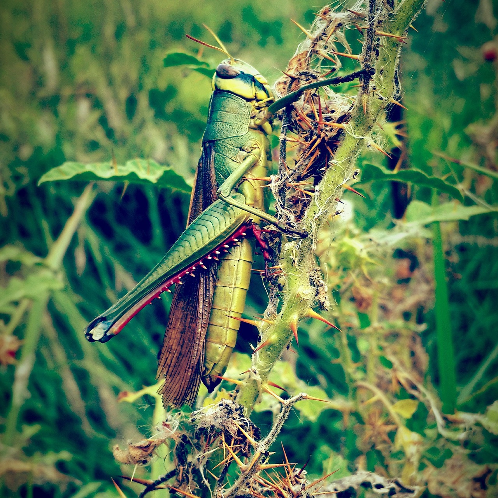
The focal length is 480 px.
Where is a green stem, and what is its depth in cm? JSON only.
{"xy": [38, 316], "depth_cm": 15.3}
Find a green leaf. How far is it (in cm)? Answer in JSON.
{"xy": [120, 174], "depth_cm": 11.0}
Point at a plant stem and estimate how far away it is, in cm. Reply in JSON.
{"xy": [444, 327], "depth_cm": 12.1}
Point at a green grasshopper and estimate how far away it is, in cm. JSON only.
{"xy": [211, 235], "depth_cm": 9.8}
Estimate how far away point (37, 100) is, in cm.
19.5
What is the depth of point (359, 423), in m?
0.12
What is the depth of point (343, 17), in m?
0.09
